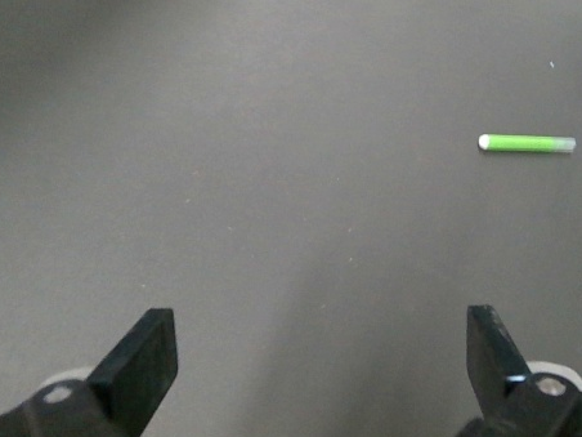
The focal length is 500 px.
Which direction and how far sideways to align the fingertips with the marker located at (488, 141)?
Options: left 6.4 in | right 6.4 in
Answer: right 6.4 in
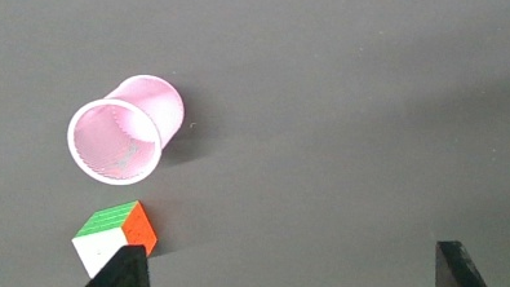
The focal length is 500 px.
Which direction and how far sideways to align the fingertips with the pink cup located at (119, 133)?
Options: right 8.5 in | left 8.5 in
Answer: left 8.5 in
